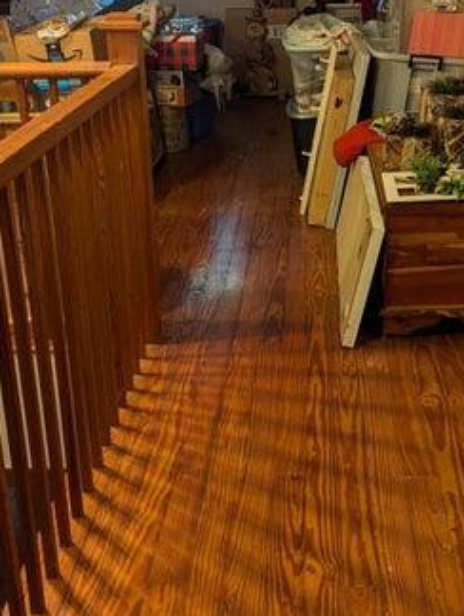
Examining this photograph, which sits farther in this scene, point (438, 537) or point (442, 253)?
point (442, 253)

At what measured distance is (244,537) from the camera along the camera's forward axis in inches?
74.8

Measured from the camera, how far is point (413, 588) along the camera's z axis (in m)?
1.73

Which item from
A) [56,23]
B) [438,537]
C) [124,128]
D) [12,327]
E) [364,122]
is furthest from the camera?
[56,23]

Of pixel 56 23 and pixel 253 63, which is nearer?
pixel 56 23

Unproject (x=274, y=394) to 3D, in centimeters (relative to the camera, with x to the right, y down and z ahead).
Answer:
(12, 25, 242)

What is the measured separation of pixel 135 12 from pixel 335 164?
1976 millimetres

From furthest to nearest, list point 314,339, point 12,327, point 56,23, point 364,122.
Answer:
point 56,23
point 364,122
point 314,339
point 12,327

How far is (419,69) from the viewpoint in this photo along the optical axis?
3.51 m

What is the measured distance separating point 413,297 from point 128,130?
3.31 feet

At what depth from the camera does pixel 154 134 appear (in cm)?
487

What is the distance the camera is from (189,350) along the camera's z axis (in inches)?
106

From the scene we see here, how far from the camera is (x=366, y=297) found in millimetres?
2623

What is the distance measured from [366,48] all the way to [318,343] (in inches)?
61.9

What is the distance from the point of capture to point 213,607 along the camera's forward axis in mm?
1725

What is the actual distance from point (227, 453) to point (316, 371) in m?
0.47

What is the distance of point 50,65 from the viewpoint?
2.37 m

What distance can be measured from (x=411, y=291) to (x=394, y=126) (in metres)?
0.73

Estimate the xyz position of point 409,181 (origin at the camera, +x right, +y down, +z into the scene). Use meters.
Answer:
(0.58, -0.41, 2.68)

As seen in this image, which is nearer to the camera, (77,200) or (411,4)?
(77,200)

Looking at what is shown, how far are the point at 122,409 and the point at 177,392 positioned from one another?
0.56 feet

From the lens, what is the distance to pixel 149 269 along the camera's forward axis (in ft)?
8.62

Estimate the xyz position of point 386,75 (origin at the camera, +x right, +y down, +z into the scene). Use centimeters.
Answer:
(68, -102, 360)
